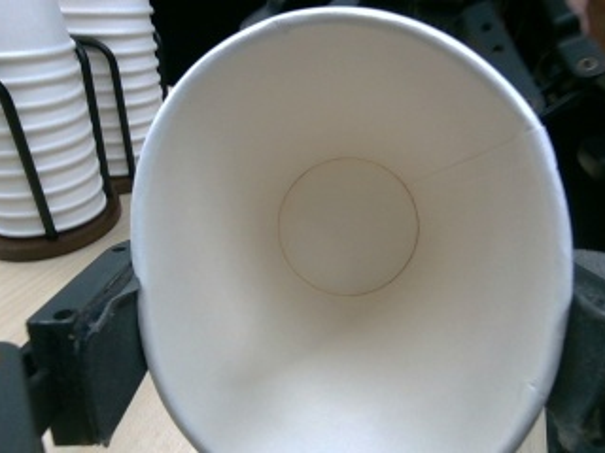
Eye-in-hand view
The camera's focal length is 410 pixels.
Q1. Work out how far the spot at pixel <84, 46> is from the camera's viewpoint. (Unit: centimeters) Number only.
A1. 29.4

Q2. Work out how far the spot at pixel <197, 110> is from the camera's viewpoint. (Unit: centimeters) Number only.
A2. 7.7

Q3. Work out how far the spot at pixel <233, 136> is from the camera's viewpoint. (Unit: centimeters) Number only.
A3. 8.8

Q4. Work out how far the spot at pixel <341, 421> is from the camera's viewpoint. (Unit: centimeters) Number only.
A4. 8.7

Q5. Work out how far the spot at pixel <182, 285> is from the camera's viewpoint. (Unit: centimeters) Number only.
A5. 8.6

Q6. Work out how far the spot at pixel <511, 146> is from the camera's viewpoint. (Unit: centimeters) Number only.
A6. 7.1

